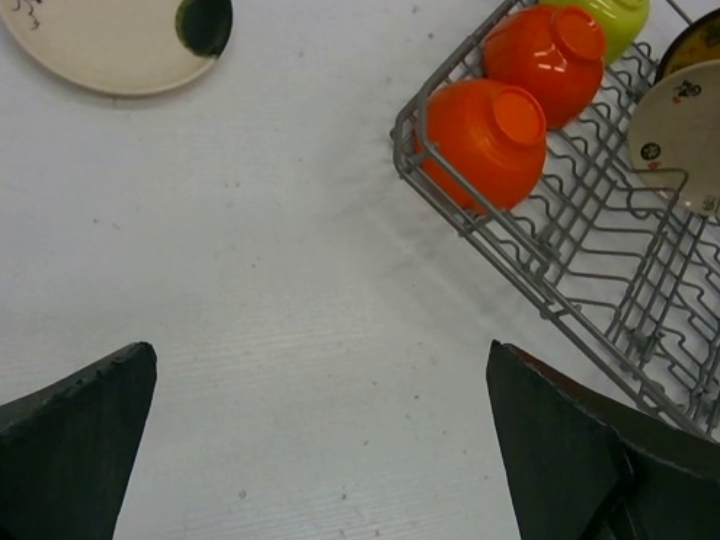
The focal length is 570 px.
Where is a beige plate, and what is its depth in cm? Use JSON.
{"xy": [122, 10], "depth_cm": 38.8}
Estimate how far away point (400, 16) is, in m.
0.484
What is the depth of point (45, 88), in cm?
35.5
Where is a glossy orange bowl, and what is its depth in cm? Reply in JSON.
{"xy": [546, 50], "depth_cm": 45.3}
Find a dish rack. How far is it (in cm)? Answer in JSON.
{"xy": [649, 283], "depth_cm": 50.4}
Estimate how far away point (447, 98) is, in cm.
42.4
